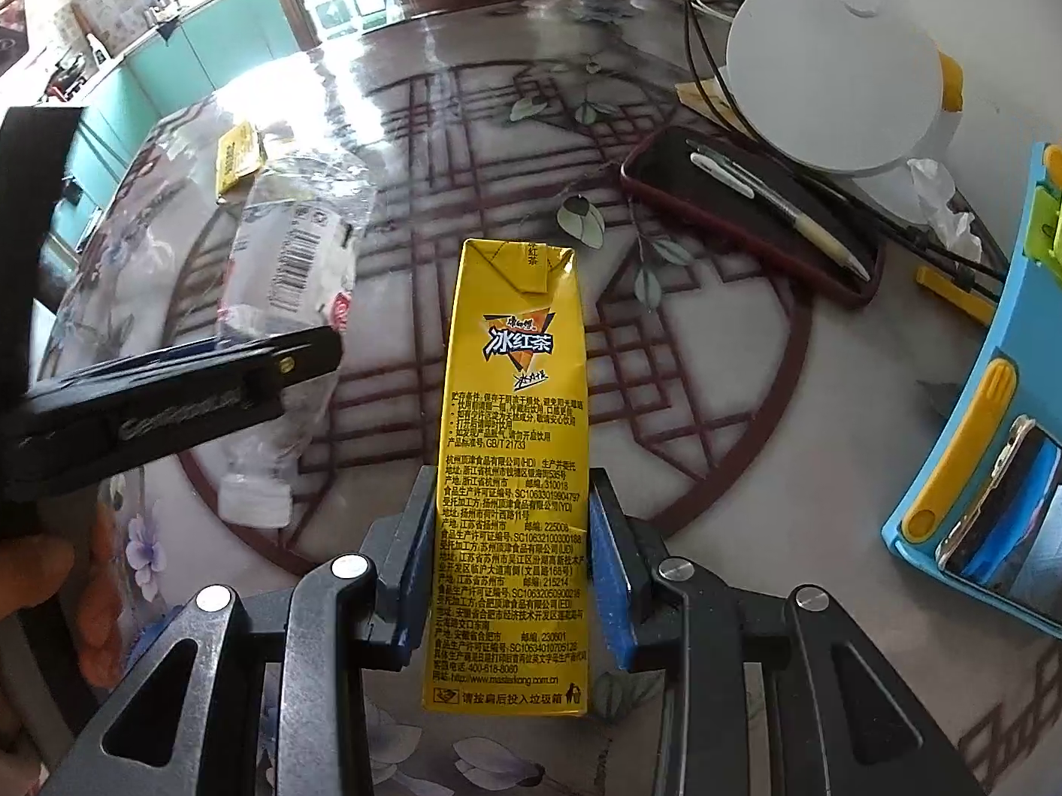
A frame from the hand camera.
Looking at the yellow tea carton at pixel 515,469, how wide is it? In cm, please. 3.6 cm
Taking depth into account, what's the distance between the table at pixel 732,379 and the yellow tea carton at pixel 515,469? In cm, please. 14.0 cm
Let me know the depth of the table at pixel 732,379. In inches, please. 7.9 in
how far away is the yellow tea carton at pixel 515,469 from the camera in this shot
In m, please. 0.108 m
